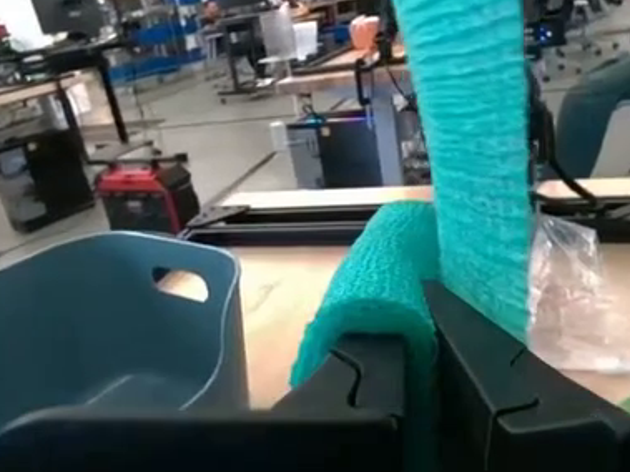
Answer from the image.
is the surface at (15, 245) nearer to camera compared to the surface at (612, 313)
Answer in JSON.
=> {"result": false}
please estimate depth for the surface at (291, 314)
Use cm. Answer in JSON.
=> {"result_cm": 48.4}
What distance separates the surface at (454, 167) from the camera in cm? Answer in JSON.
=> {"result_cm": 10.8}
